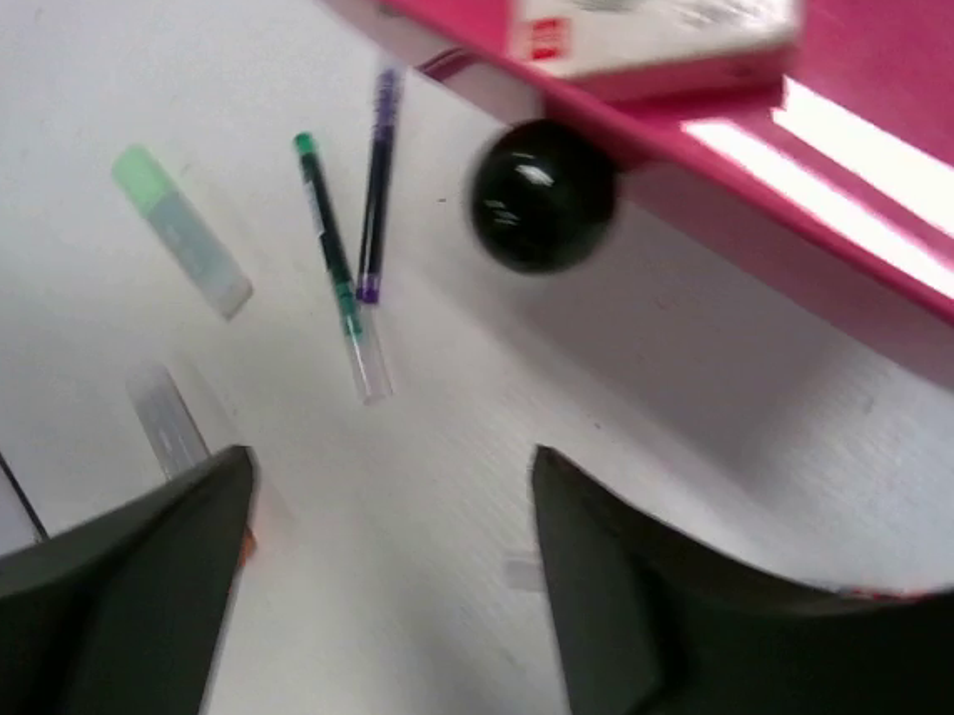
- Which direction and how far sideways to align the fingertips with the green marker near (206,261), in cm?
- Left by 11cm.
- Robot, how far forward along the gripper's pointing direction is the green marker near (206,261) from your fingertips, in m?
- 0.19m.
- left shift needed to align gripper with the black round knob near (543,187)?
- No.
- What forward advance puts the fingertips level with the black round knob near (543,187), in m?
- 0.03m.
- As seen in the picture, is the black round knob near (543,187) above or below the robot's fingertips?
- Above.
